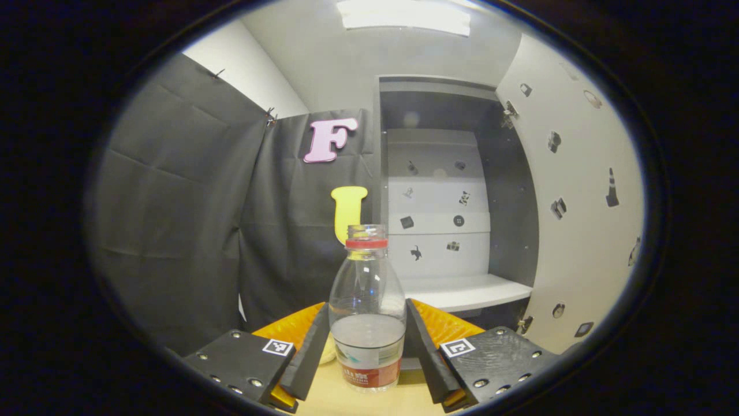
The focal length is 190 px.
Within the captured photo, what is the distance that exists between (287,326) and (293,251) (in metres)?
0.758

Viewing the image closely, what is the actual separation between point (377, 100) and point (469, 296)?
1.910 ft

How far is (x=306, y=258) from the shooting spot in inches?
30.39

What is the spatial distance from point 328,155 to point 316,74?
5.582 feet

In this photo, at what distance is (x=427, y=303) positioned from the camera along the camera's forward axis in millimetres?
346

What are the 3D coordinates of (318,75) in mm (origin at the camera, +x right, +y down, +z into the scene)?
(-599, -1838, 1580)

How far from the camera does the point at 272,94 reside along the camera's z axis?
1.356m

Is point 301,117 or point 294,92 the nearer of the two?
point 301,117

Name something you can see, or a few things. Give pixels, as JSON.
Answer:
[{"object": "bottle", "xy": [366, 312]}, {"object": "worktop", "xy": [346, 398]}]

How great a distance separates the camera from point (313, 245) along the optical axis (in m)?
0.779

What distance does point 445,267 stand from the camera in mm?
568

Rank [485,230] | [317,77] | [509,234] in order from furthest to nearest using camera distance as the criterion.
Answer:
[317,77] > [485,230] > [509,234]

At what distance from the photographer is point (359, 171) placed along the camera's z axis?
862mm

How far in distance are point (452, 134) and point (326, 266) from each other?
2.747 ft

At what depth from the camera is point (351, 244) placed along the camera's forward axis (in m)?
0.123

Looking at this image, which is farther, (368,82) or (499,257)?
(368,82)

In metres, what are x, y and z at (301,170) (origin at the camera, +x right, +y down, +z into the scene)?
(-0.341, -0.236, 0.879)

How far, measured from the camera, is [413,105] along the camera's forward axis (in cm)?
48.4
